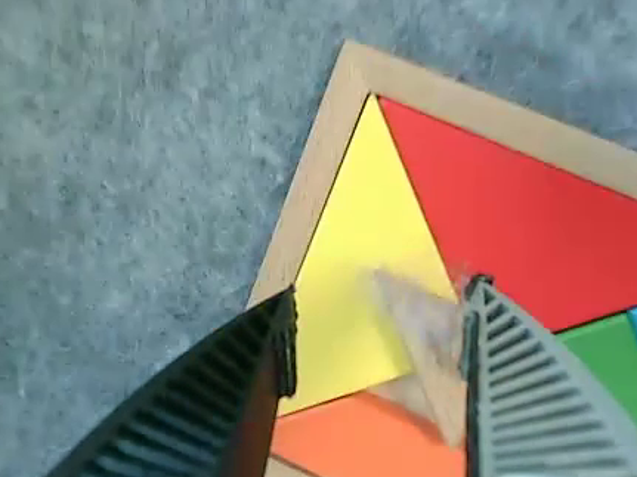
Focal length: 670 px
[INFO] the spot at (253, 318)-the spot at (226, 11) closer to camera: spot at (253, 318)
[INFO] the spot at (627, 346) z-depth (m): 0.159
[INFO] the spot at (110, 45) depth from viewpoint (m): 0.181
[INFO] camera depth of the spot at (495, 95) (m): 0.161
[INFO] the spot at (309, 5) range from camera (m): 0.167
[INFO] the spot at (110, 45) ↔ the spot at (253, 318) distance (m): 0.099
[INFO] the spot at (458, 198) distance from viewpoint (m): 0.161
